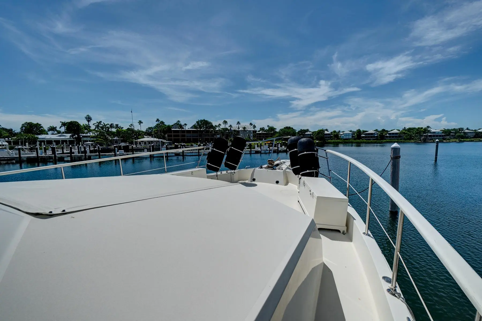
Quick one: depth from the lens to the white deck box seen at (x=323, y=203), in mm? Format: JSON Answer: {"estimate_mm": 3159}
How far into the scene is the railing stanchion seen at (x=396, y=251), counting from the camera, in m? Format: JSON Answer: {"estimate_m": 1.949}
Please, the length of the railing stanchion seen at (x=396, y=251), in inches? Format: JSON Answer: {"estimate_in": 24.2}
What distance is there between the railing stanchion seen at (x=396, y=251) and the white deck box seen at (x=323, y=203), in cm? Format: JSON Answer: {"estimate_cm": 123.2}
